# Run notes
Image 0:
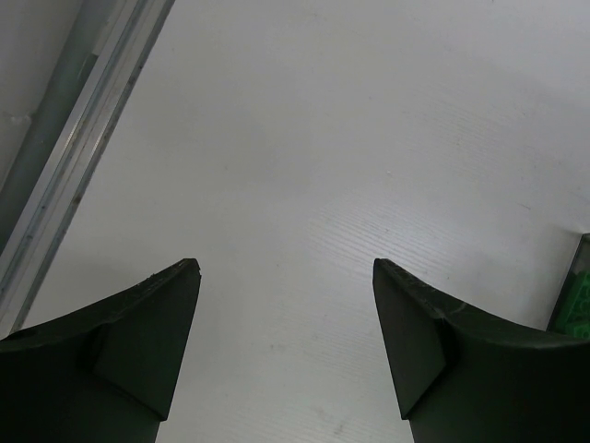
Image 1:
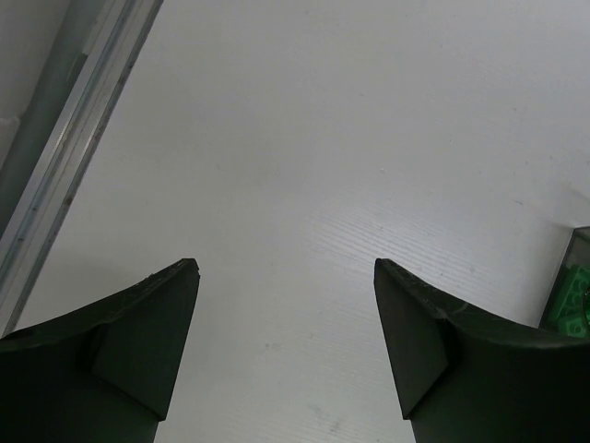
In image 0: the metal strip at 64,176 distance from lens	0.310 metres
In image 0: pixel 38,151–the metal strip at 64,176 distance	0.046 metres
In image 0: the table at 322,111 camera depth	0.346 metres
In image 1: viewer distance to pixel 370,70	0.358 metres
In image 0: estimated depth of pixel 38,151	0.326 metres
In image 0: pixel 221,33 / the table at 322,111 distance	0.121 metres
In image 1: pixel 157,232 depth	0.313 metres
